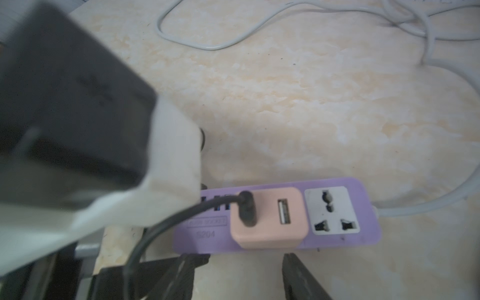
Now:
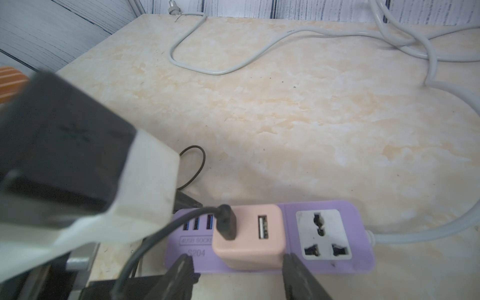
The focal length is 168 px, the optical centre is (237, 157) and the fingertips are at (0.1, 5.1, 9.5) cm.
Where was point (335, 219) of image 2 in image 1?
[343, 196]
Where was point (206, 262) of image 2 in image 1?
[217, 243]
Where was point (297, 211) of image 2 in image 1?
[306, 189]
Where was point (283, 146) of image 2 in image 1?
[285, 125]
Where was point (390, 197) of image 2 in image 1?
[388, 173]
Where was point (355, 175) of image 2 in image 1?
[356, 152]
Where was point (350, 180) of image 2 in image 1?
[351, 157]
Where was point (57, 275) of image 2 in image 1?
[66, 263]
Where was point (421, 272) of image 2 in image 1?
[419, 240]
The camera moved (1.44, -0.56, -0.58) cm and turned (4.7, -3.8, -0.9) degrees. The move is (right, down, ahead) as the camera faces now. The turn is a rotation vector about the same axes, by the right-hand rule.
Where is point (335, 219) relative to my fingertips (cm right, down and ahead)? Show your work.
In image 1: (343, 196)
Lens distortion: small
Corrected for the turn = (343, 196) rotated by (-4.7, 3.8, 0.9) degrees = (361, 215)
Parallax in x = 361 - 335 = 26 px
Pixels from centre = 361 - 237 = 124 px
Depth = (focal length * move right - pixels from centre * move ahead) / parallax = (168 * 1.44 - 124 * (-0.58)) / 26 = (241.92 - (-71.92)) / 26 = 313.84 / 26 = 12.1 cm
Right of the camera ≈ 7.1 cm
Down from the camera ≈ 4.2 cm
From the fingertips = (right, down, depth) - fingertips = (7.1, 4.2, 12.1) - (0.1, 5.1, 9.5) = (7.0, -0.9, 2.6) cm
Is that point where the fingertips would close? no
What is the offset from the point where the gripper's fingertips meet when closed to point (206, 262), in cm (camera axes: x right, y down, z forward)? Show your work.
In image 1: (217, 243)
Lens distortion: small
Corrected for the turn = (217, 243) rotated by (-4.7, 3.8, 0.9) degrees = (226, 260)
Parallax in x = 226 - 206 = 20 px
Pixels from centre = 226 - 237 = -11 px
Depth = (focal length * move right - pixels from centre * move ahead) / parallax = (168 * 1.44 - (-11) * (-0.58)) / 20 = (241.92 - 6.38) / 20 = 235.54 / 20 = 11.8 cm
Right of the camera ≈ -2.1 cm
Down from the camera ≈ 6.9 cm
From the fingertips = (right, down, depth) - fingertips = (-2.1, 6.9, 11.8) - (0.1, 5.1, 9.5) = (-2.2, 1.8, 2.3) cm
Is that point where the fingertips would close? no
